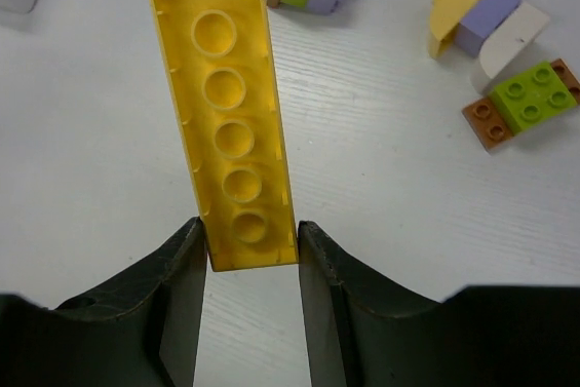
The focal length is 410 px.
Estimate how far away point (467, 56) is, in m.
0.273
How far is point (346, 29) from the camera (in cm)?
30.3
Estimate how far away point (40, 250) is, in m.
0.373
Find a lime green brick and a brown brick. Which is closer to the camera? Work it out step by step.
Lime green brick: pixel (533, 97), depth ≈ 23.3 cm
Brown brick: pixel (492, 129), depth ≈ 25.7 cm
Compare the depths: 23.3 < 25.7
Closer to the camera: lime green brick
